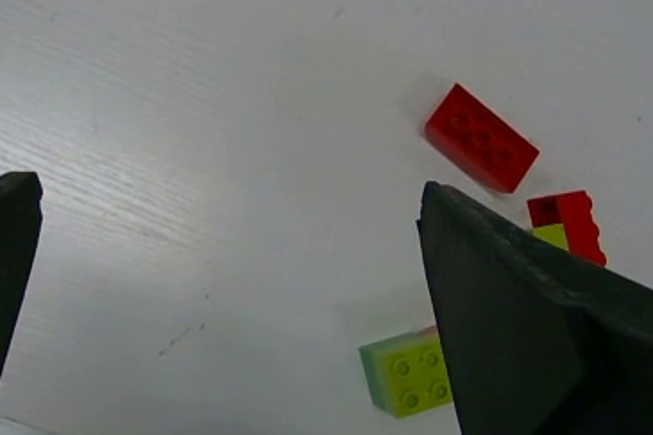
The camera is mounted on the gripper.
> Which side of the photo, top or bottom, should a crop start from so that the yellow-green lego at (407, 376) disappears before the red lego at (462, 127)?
bottom
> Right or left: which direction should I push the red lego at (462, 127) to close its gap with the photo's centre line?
left
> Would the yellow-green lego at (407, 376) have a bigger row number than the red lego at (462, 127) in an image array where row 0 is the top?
yes
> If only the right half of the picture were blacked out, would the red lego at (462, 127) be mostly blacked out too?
yes
